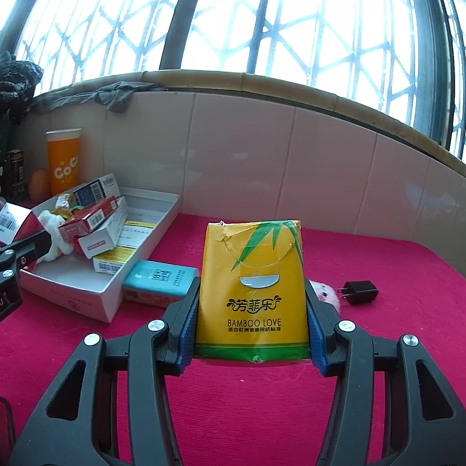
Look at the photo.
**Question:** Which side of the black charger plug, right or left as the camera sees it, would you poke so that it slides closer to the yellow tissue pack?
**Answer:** right

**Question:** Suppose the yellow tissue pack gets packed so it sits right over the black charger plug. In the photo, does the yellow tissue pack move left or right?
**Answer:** right

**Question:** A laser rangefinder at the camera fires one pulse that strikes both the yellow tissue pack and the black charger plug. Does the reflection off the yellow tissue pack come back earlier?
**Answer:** yes

